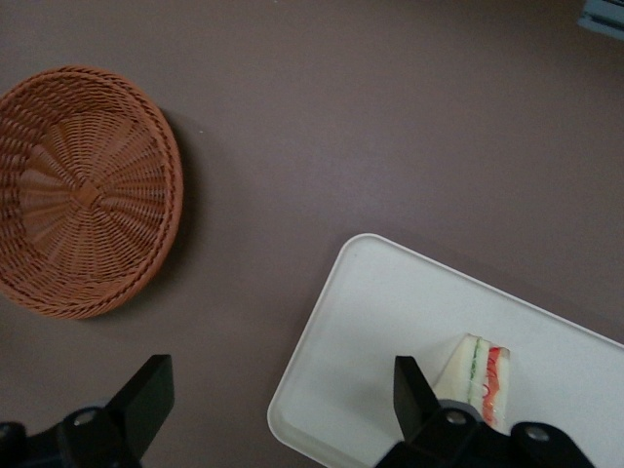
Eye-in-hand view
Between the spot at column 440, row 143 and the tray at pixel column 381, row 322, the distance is 0.213 meters.
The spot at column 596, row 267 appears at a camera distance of 0.400 meters.
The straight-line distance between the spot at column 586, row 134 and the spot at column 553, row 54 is 0.095 meters.
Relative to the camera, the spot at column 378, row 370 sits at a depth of 0.431 meters.
